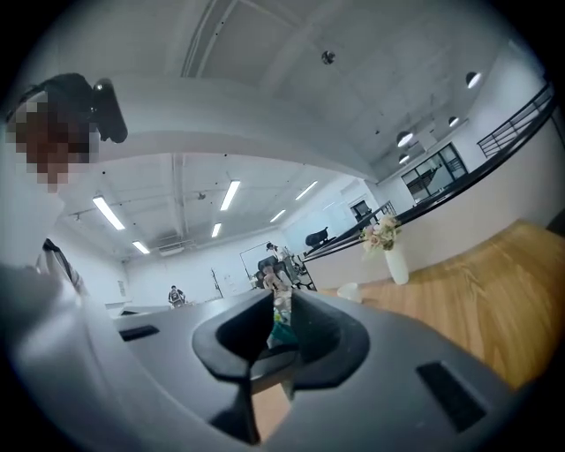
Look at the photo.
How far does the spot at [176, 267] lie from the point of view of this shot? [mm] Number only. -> 4171
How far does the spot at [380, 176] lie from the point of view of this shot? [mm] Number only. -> 4401
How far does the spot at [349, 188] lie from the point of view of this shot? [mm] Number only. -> 4480
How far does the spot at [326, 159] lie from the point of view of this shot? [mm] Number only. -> 2006
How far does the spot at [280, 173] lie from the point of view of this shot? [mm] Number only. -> 4000
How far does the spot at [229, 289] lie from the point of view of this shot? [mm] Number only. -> 4787
